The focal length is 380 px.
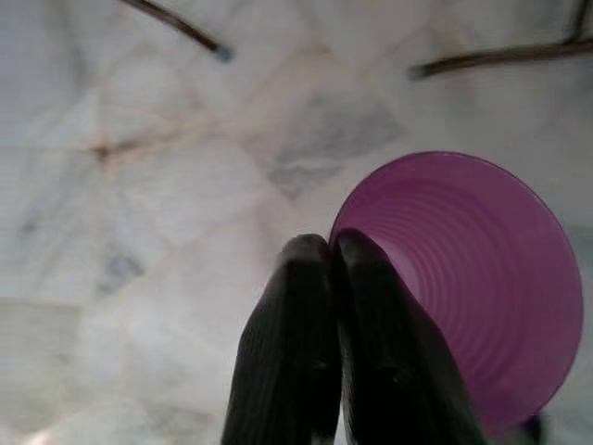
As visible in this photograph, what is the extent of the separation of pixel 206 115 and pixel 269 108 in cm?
13.2

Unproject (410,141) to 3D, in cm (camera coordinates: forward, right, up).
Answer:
(74.9, 21.6, 16.1)

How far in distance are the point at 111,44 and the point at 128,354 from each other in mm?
655

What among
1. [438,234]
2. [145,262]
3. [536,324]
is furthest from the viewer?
[145,262]

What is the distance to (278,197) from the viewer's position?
28.59 inches

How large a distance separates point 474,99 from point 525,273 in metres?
0.745

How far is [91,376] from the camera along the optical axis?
752 mm

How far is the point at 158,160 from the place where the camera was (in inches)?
30.38

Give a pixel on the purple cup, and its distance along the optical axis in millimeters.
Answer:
[482,279], 133 millimeters

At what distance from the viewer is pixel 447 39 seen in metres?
0.765

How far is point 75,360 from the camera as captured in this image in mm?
764

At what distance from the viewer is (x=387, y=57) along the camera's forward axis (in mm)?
767

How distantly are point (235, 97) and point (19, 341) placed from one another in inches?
27.28

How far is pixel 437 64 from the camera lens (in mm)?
714

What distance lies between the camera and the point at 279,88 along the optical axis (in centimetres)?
76.8

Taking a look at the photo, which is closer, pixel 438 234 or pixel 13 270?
pixel 438 234

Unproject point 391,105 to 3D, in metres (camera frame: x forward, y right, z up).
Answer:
(0.756, 0.181, 0.236)
